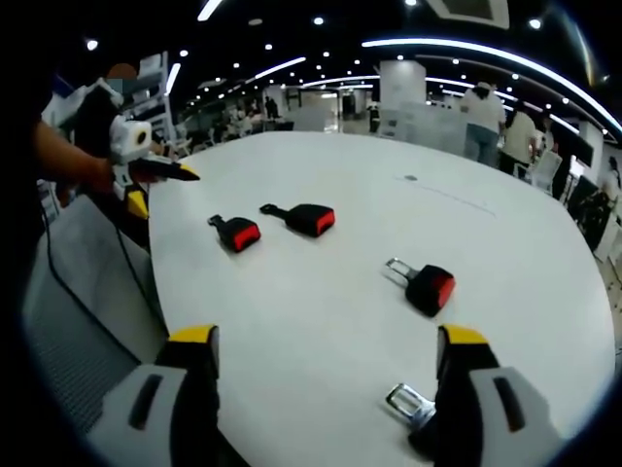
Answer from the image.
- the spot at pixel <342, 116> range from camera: 532 centimeters
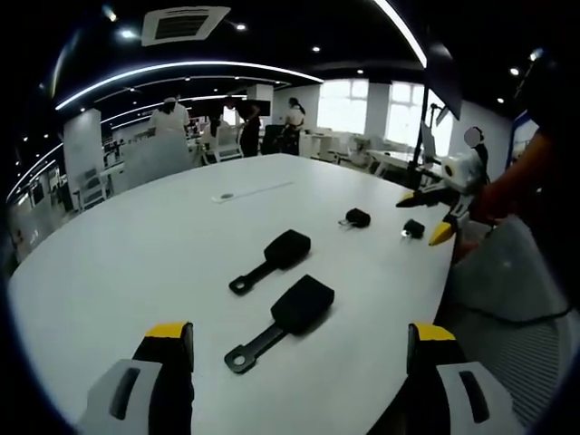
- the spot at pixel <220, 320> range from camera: 21 centimeters
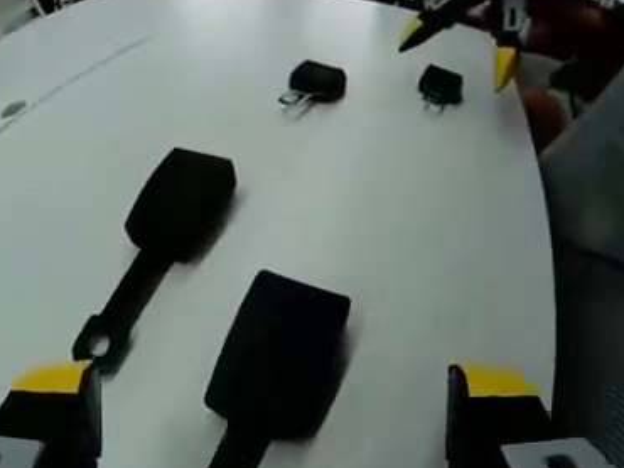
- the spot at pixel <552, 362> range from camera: 18 centimeters
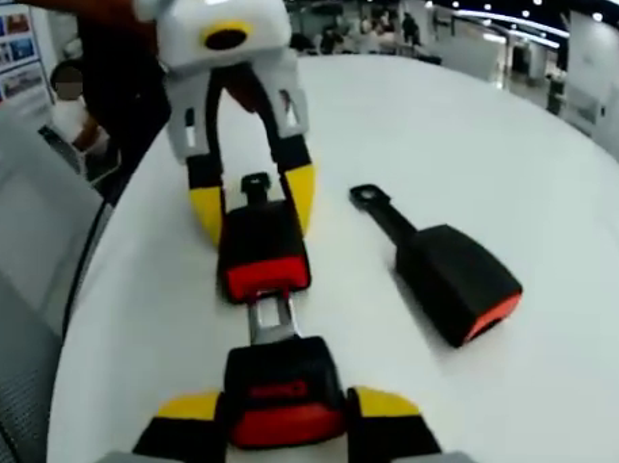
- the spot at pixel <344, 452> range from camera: 10 centimeters
